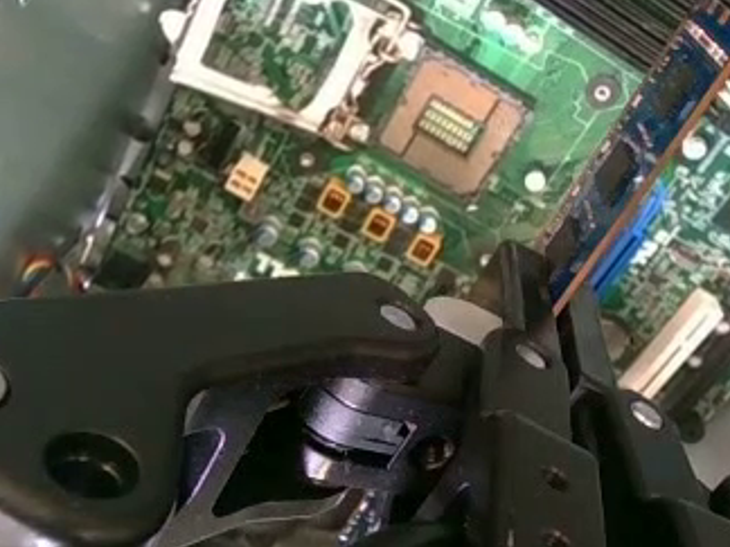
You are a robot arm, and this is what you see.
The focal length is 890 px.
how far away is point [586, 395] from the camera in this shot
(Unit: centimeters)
12.5
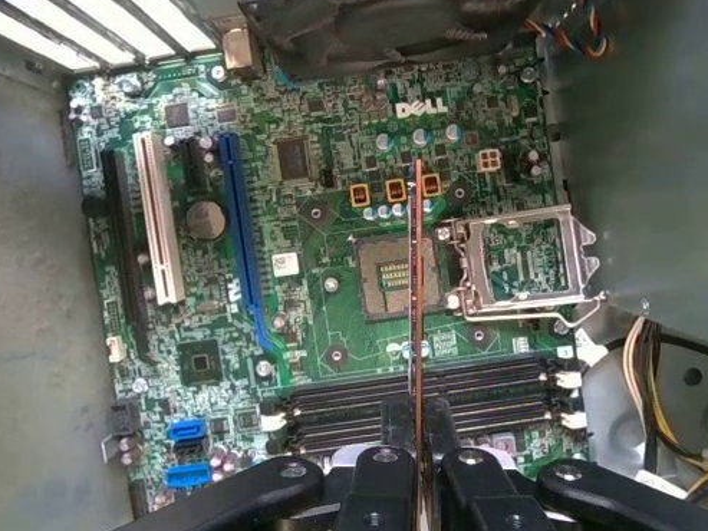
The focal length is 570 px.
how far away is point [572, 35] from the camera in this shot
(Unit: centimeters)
23.4
